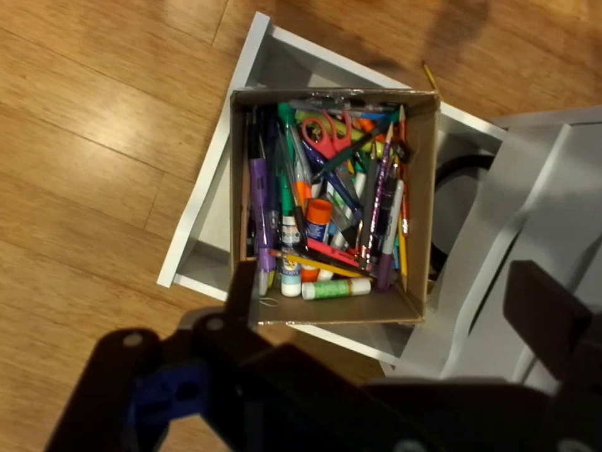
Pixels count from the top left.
Q1. camera to the spot at (586, 379) longer than camera to the green-labelled tube @ (335, 289)?
A1. no

Q2. camera to the yellow pencil @ (324, 265) longer than camera to the spot at (348, 375)?
A2. no

Q3. camera to the spot at (527, 226) longer than camera to the spot at (205, 260)?
A3. no

Q4. camera to the spot at (515, 162) longer than camera to the spot at (313, 355)?
A4. no

Q5. Could you estimate how far the spot at (128, 302) is from the camera? Measure in cm.
A5. 103.1 cm

Q6. How distant is the yellow pencil @ (324, 265) from the green-labelled tube @ (335, 289)? Measure in cm.
A6. 3.0 cm

